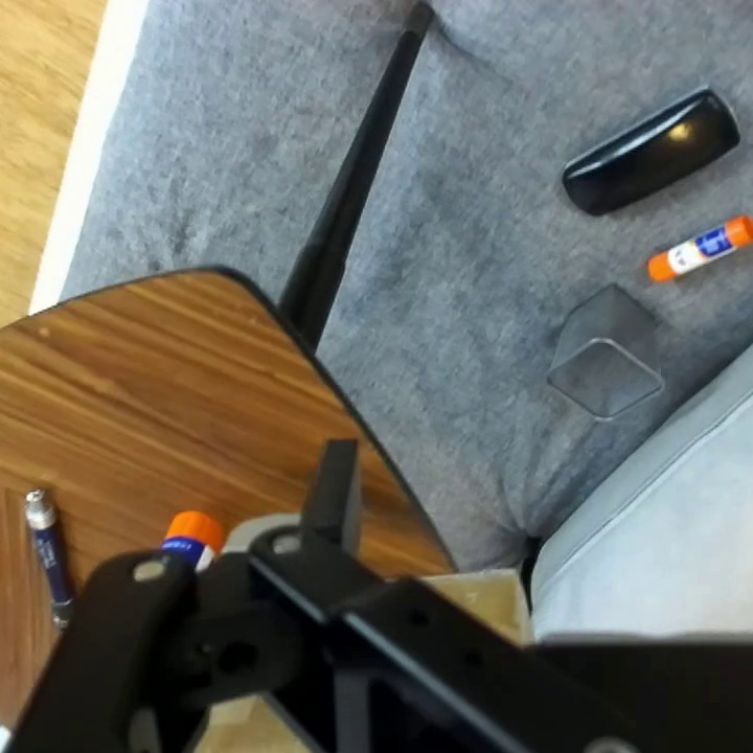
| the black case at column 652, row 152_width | 60 mm. |
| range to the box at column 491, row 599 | 379 mm. |
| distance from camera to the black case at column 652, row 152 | 678 mm. |
